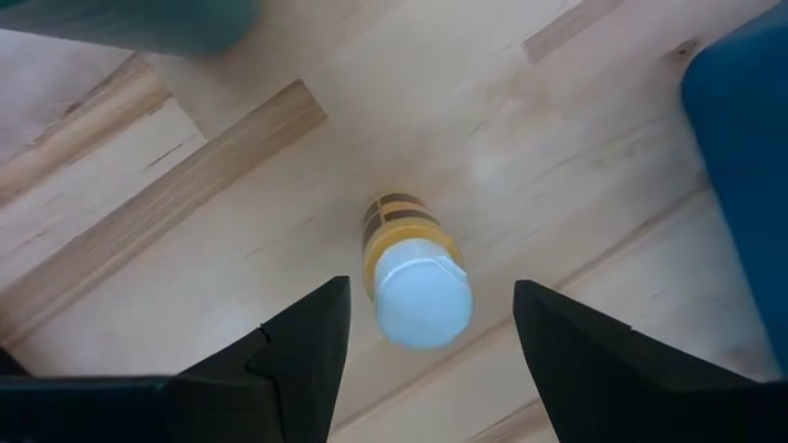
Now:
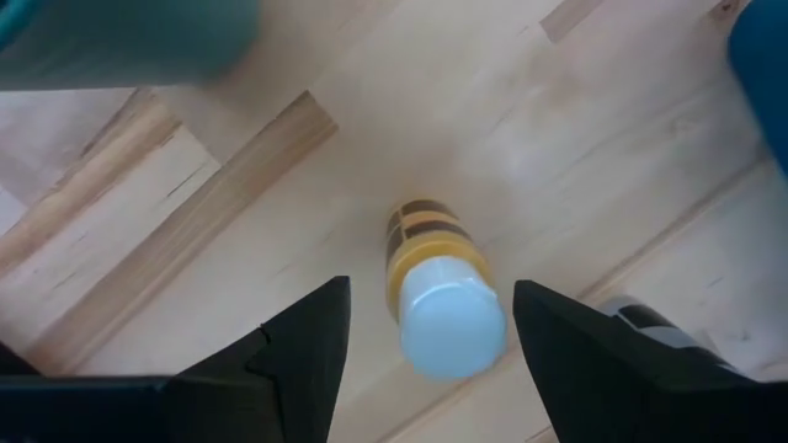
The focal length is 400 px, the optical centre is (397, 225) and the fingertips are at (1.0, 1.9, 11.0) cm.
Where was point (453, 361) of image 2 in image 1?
[423, 332]
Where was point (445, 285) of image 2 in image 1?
[420, 259]
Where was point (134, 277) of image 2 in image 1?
[106, 243]
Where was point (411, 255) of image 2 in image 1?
[390, 235]
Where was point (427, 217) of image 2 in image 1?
[405, 206]
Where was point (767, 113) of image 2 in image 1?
[708, 148]
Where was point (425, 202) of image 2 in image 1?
[402, 195]
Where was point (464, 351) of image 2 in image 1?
[434, 323]
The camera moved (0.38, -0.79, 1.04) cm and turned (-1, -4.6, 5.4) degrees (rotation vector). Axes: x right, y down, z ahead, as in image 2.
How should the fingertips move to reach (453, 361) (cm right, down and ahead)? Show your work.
Same point in image 1: (423, 332)
Lens distortion: small
With the camera's turn undone = (423, 332) rotated by (1, 4.6, -5.4) degrees = (465, 321)
Disparity in y = 321 − 361 = -40 px
Pixels from centre = 321 − 225 = 96 px
Depth = (focal length × move down − pixels from centre × move ahead) ÷ disparity = (400 × (-0.79) − 96 × 1.04) ÷ (-40) = (-316 − 99.84) ÷ (-40) = -415.84 ÷ (-40) = 10.4 cm
Right of the camera = (x − centre x) × depth ÷ focal length = (453 − 397) × 10.4 ÷ 400 = 1.5 cm
Down from the camera = (y − centre y) × depth ÷ focal length = (361 − 225) × 10.4 ÷ 400 = 3.5 cm
From the fingertips = (right, down, depth) − fingertips = (1.5, 3.5, 10.4) − (1.0, 1.9, 11.0) = (0.5, 1.6, -0.6) cm
Would closing now pinch that exact spot? maybe
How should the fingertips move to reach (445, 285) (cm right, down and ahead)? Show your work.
Same point in image 1: (420, 259)
Lens distortion: small
With the camera's turn undone = (420, 259) rotated by (1, 4.6, -5.4) degrees = (455, 248)
Disparity in y = 248 − 285 = -37 px
Pixels from centre = 248 − 225 = 23 px
Depth = (focal length × move down − pixels from centre × move ahead) ÷ disparity = (400 × (-0.79) − 23 × 1.04) ÷ (-37) = (-316 − 23.92) ÷ (-37) = -339.92 ÷ (-37) = 9.2 cm
Right of the camera = (x − centre x) × depth ÷ focal length = (445 − 397) × 9.2 ÷ 400 = 1.1 cm
Down from the camera = (y − centre y) × depth ÷ focal length = (285 − 225) × 9.2 ÷ 400 = 1.4 cm
From the fingertips = (right, down, depth) − fingertips = (1.1, 1.4, 9.2) − (1.0, 1.9, 11.0) = (0.1, -0.5, -1.8) cm
Would closing now pinch that exact spot? maybe
